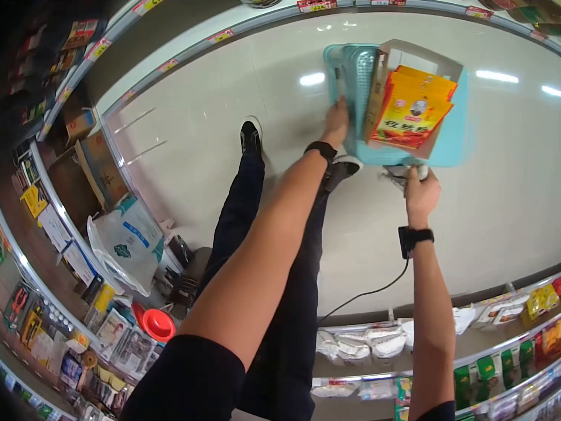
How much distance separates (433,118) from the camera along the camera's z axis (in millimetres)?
323

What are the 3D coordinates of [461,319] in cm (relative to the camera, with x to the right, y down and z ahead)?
(131.3, 80.5, 113.5)

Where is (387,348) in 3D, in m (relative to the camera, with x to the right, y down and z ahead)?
(0.756, 1.019, 1.306)

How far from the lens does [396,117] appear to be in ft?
1.143

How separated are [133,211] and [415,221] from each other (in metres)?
1.140

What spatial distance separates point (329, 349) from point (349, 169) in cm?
133.7

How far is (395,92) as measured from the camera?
301 mm

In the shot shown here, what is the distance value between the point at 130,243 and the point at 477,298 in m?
2.262

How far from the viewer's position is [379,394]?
1.067 m

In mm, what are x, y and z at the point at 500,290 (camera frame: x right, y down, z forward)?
(1818, 651, 1124)

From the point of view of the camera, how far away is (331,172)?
1.302 feet

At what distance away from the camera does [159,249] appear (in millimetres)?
1019

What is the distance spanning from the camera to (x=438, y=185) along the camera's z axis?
0.370 m

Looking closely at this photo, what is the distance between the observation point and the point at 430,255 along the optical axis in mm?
317

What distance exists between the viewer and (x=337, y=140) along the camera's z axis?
40.4 centimetres
